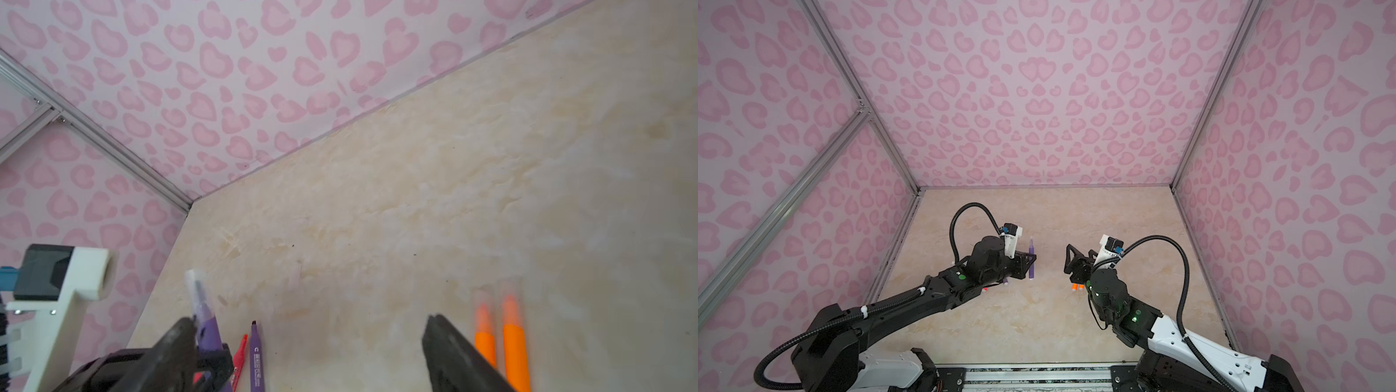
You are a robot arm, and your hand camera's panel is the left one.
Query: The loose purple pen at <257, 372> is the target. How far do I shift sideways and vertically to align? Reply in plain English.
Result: I'd say 0.061 m left and 0.298 m down.
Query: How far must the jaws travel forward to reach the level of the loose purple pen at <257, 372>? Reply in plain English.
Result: The loose purple pen at <257, 372>: 0.163 m.
